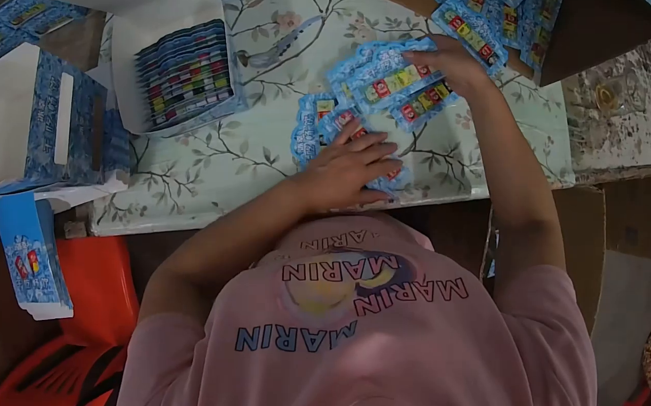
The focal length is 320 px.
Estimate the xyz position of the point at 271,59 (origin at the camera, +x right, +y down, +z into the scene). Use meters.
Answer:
(-0.084, -0.221, 0.446)

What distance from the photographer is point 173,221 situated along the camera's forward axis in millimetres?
441

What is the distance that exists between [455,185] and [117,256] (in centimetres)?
78.0

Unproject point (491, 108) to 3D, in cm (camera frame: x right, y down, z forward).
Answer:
(20.4, -11.6, 34.0)

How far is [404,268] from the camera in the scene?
0.262 m

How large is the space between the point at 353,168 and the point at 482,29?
1.135 feet

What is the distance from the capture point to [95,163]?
0.360 meters

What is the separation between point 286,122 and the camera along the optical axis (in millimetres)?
454

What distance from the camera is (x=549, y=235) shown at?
0.298m

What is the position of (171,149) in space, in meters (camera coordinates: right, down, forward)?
(-0.242, -0.084, 0.450)

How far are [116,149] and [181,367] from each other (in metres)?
0.347

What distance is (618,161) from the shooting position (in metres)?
0.479

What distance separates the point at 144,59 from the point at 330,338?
445mm

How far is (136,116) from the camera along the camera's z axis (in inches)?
15.54

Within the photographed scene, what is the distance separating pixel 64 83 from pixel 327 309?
400mm

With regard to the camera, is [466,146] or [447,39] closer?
[447,39]

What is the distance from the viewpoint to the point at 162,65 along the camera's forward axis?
370 millimetres

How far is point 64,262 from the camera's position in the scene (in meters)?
0.642

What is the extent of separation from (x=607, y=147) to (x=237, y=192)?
0.747 meters

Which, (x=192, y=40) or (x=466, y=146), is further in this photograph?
(x=466, y=146)
